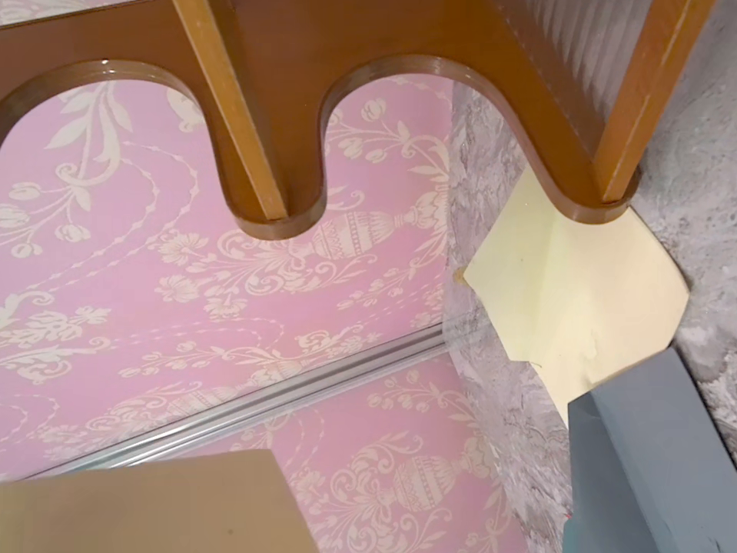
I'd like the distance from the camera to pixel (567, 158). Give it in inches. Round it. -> The depth is 9 inches.
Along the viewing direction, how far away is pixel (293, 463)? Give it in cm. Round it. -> That's 85 centimetres.
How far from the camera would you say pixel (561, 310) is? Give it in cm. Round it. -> Depth: 35 centimetres.
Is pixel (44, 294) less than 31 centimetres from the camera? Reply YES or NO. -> NO
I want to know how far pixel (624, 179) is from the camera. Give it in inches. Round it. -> It's roughly 8 inches from the lens.
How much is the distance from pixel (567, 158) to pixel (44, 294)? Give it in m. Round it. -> About 0.52 metres apart.
